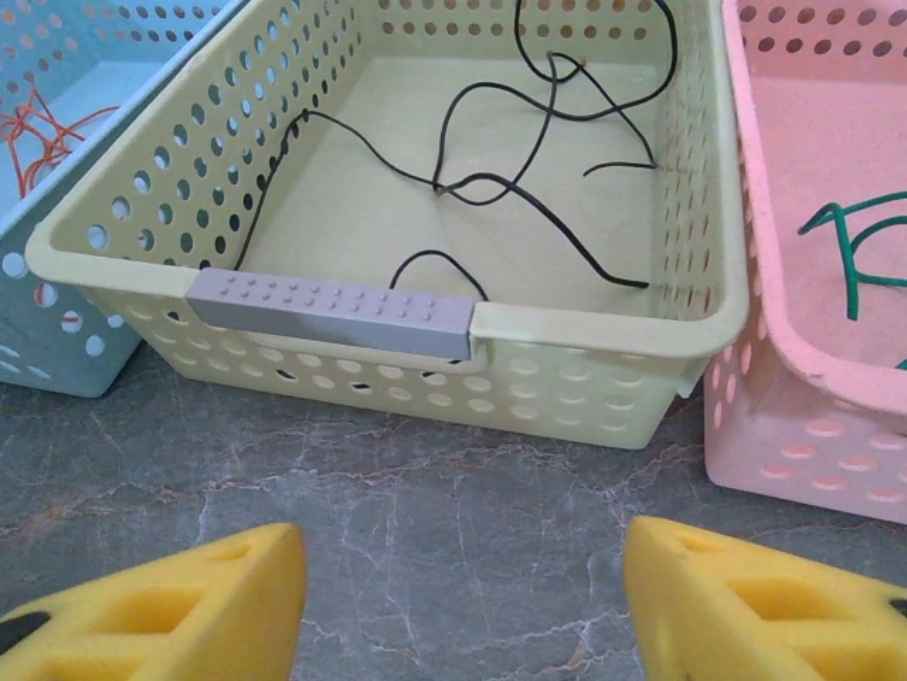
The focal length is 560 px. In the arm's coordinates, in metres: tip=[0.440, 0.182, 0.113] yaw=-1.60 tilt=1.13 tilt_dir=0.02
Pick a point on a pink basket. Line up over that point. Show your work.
Pink basket: pixel (801, 412)
Going straight down, the gripper lands at: (490, 644)
Offset right in the image ≈ 0.080 m
Offset up in the image ≈ 0.038 m
Image right, in the arm's axes = (cos(yaw), sin(yaw)) = (cos(-1.60), sin(-1.60)) = (-0.029, -1.000)
Image up, in the arm's axes = (-sin(yaw), cos(yaw)) = (1.000, -0.029)
Move = offset right * image right + offset up * image up = 0.080 * (-0.029, -1.000) + 0.038 * (1.000, -0.029) = (0.036, -0.081) m
New position = tip + move = (0.440, 0.182) + (0.036, -0.081) = (0.476, 0.101) m
Length of the move = sqrt(0.036^2 + (-0.081)^2) = 0.089 m
Already lined up (within 0.02 m)? 0.089 >= 0.02, so no
